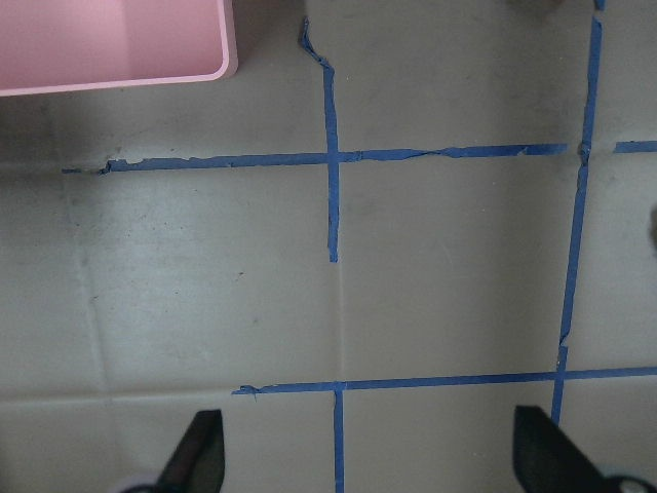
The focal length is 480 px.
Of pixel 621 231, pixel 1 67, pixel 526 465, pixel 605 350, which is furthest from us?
pixel 605 350

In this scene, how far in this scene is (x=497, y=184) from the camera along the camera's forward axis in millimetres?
449

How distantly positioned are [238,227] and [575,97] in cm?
33.1

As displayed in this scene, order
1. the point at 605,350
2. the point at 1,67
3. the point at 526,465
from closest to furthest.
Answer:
the point at 526,465 < the point at 1,67 < the point at 605,350

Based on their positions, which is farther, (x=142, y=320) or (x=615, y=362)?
(x=615, y=362)

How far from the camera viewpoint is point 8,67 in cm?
40.5

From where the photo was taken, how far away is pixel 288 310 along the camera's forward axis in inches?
18.74

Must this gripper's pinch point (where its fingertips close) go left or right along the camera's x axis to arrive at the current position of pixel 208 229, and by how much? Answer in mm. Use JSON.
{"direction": "left", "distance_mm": 127}

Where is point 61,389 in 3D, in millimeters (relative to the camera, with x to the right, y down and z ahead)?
(-277, 146, 489)

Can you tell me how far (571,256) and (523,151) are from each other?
0.118 meters

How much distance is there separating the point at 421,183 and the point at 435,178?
0.046ft

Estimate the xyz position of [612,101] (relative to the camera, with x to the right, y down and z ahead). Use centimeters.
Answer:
(25.7, -13.4, 43.2)

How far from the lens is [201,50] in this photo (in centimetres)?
40.7

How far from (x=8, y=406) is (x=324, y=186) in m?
0.399

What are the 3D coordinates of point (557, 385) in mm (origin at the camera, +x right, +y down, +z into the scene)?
(244, 148, 510)

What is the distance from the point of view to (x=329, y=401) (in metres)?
0.505

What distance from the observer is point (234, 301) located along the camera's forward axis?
1.547 ft

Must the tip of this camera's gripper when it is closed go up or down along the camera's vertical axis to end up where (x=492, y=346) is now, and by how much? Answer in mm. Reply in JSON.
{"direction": "down", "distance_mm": 45}

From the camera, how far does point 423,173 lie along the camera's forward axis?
17.48 inches

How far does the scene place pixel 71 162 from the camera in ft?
1.409

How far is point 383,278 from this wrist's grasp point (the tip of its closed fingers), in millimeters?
314

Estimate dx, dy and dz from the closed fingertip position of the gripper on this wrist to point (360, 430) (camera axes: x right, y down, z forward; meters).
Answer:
(0.021, 0.140, 0.356)

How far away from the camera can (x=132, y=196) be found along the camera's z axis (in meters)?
0.440

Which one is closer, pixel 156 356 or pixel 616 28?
pixel 616 28

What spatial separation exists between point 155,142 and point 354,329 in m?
0.260

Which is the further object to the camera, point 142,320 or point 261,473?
point 261,473

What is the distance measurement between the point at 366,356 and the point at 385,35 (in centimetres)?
30.7
